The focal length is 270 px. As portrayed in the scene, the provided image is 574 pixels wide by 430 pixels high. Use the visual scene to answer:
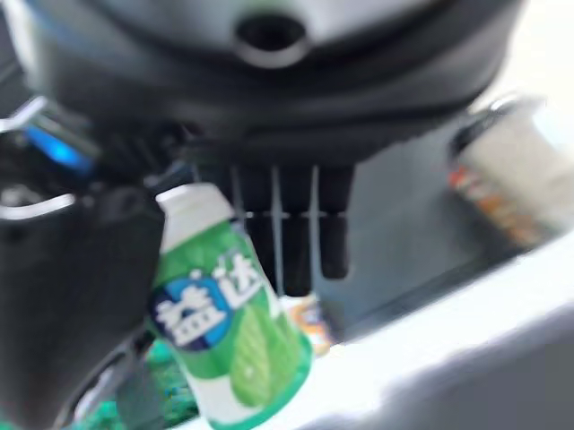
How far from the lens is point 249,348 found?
0.080 meters

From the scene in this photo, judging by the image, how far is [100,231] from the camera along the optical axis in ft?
0.200

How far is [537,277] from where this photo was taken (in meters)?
0.158

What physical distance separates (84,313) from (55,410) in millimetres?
28

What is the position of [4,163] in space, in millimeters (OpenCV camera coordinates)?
(-58, -13, 55)

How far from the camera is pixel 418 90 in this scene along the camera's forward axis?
1.97 inches

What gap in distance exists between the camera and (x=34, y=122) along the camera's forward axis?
5.9 cm

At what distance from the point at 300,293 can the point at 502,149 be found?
0.240 m

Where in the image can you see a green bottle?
(228, 322)

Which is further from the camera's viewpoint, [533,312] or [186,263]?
[533,312]

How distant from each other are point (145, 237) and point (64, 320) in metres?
0.024

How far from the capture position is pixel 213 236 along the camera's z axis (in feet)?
0.247

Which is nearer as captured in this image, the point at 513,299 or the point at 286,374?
the point at 286,374

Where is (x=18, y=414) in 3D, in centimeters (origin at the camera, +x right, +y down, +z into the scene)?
(-6.3, 4.5, 6.1)

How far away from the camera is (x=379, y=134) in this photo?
62mm

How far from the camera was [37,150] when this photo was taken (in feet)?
0.190

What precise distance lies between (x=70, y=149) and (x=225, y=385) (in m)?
0.075

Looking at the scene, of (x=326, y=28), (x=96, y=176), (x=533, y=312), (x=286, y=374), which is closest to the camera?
(x=326, y=28)
